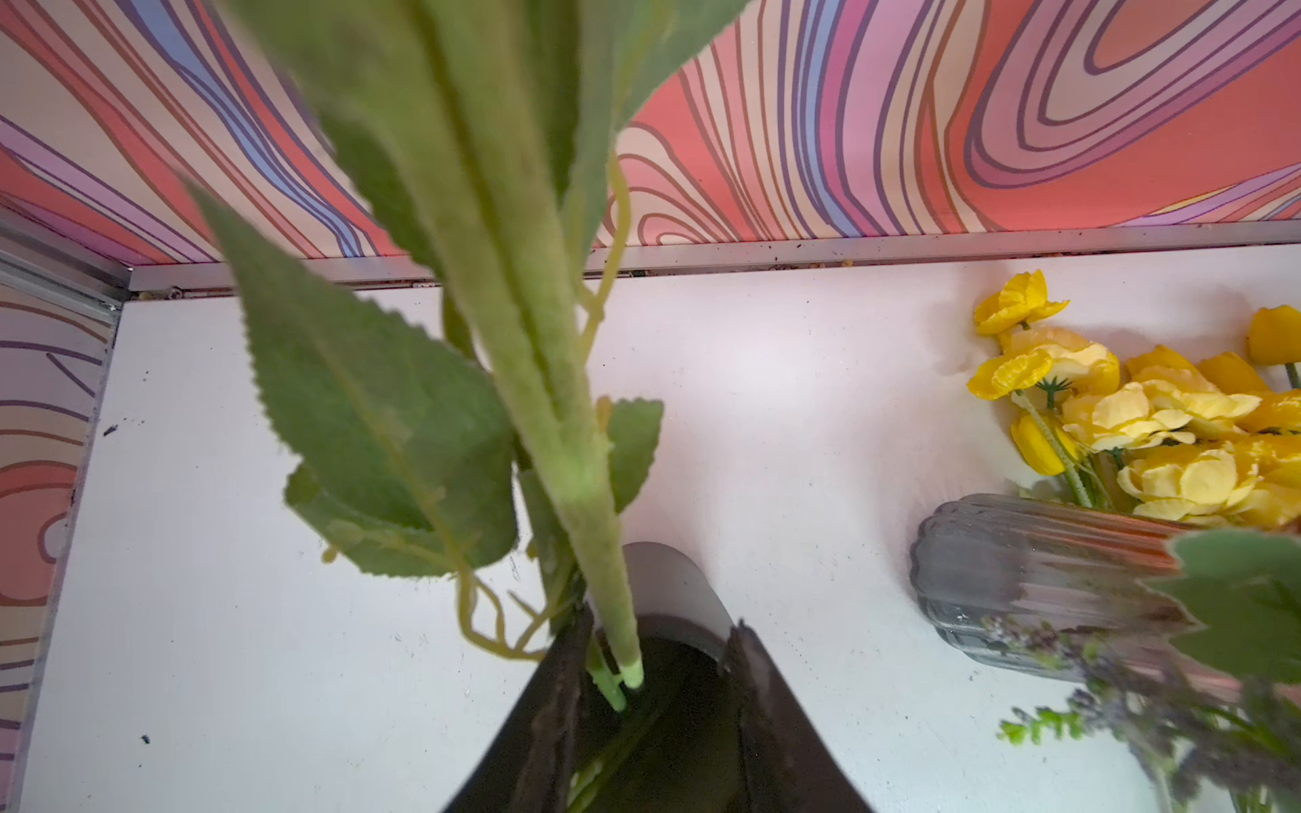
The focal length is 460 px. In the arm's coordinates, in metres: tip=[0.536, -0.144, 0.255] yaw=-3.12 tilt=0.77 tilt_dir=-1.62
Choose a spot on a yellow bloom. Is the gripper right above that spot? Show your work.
Yellow bloom: at (1018, 303)
Spot straight below the gripper: (632, 582)
Offset right in the picture ≈ 0.293 m
Offset up in the picture ≈ 0.189 m
Picture right, in the arm's axes = (cos(yaw), sin(yaw)) = (cos(-3.12), sin(-3.12)) = (-1.000, -0.022)
Picture up, in the arm's axes = (-sin(yaw), cos(yaw)) = (0.022, -1.000)
Move = offset right × picture right + offset up × picture up = 0.293 × (-1.000, -0.022) + 0.189 × (0.022, -1.000) = (-0.289, -0.195) m
Goal = tip + move = (0.536, -0.144) + (-0.289, -0.195) = (0.247, -0.339) m
Length of the move = √((-0.289)² + (-0.195)²) = 0.349 m
Lined up (within 0.02 m)? 0.349 ≥ 0.02, so no
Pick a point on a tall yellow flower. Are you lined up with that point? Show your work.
Tall yellow flower: at (1190, 484)
Spot straight below the gripper: (632, 582)
Offset right in the picture ≈ 0.344 m
Offset up in the picture ≈ 0.056 m
Picture right, in the arm's axes = (cos(yaw), sin(yaw)) = (cos(-3.12), sin(-3.12)) = (-1.000, -0.022)
Picture up, in the arm's axes = (-sin(yaw), cos(yaw)) = (0.022, -1.000)
Move = offset right × picture right + offset up × picture up = 0.344 × (-1.000, -0.022) + 0.056 × (0.022, -1.000) = (-0.343, -0.064) m
Goal = tip + move = (0.536, -0.144) + (-0.343, -0.064) = (0.193, -0.208) m
Length of the move = √((-0.343)² + (-0.064)²) = 0.349 m
Lined up (within 0.02 m)? 0.349 ≥ 0.02, so no
